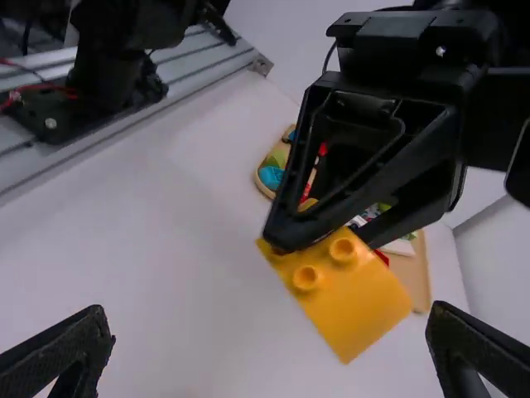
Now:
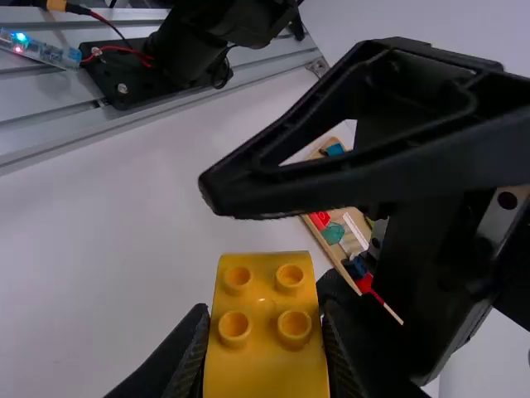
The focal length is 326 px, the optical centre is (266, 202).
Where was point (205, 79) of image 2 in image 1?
[138, 97]
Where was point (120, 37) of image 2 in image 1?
[39, 79]
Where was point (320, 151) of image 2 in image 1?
[282, 140]
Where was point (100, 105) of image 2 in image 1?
[33, 145]
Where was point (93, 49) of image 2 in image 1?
[11, 93]
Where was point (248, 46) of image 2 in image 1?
[165, 47]
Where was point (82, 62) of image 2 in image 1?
[2, 108]
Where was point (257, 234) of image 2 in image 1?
[236, 231]
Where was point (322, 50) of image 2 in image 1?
[259, 49]
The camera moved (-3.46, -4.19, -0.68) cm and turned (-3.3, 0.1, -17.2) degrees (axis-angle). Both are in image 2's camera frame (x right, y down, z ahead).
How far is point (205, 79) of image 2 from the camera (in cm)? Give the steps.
Same point in image 1: (138, 97)
Lens distortion: small
Without the rotation = (138, 97) rotated by (3.3, -0.1, 17.2) degrees = (175, 42)
Shift in y = 42 - 79 = -37 px
Pixels from centre = 42 - 202 = -160 px
Depth = (focal length * move down - pixels from centre * move ahead) / shift = (326 * (-4.19) - (-160) * (-0.68)) / (-37) = (-1365.94 - 108.8) / (-37) = -1474.74 / (-37) = 39.9 cm
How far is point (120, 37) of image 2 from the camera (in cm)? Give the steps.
Same point in image 1: (39, 79)
Lens distortion: small
Without the rotation = (39, 79) rotated by (3.3, -0.1, 17.2) degrees = (82, -7)
Shift in y = -7 - 37 = -44 px
Pixels from centre = -7 - 202 = -209 px
Depth = (focal length * move down - pixels from centre * move ahead) / shift = (326 * (-4.19) - (-209) * (-0.68)) / (-44) = (-1365.94 - 142.12) / (-44) = -1508.06 / (-44) = 34.3 cm
